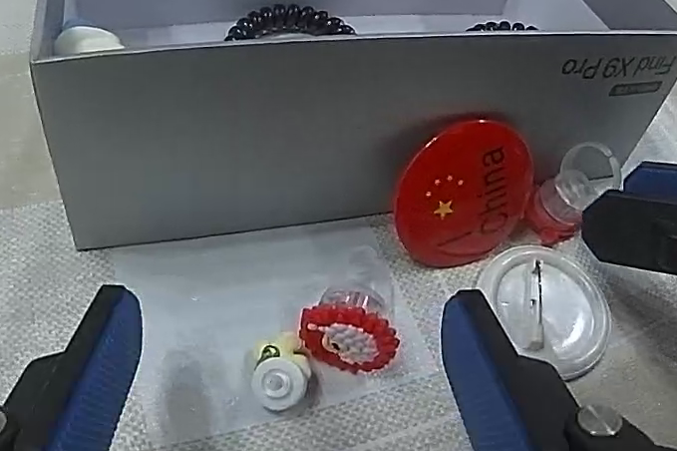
Question: Turning the photo upside down by spinning it 180 degrees, on which side would the grey box at x=178, y=135 appear, right or left?
Answer: right

Question: Of the two upright gridlines in a rule-of-thirds overlay, which one, right or left, is closer to the red round badge at x=462, y=198?
Answer: right

Question: If a lidar swept both from the same distance, which of the grey box at x=178, y=135 or the red round badge at x=462, y=198 would it hit with fewer beams?
Answer: the red round badge

